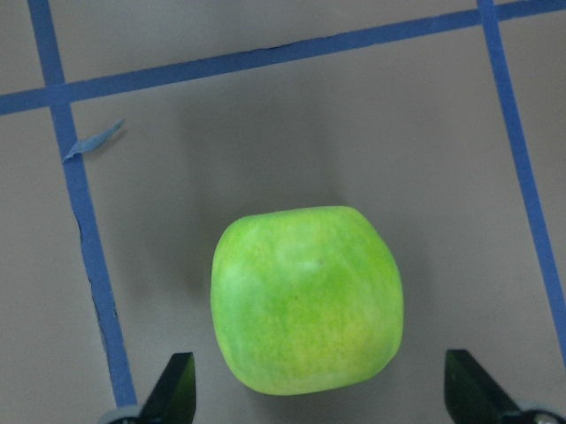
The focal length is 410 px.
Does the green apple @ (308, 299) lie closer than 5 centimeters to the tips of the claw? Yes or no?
Yes.
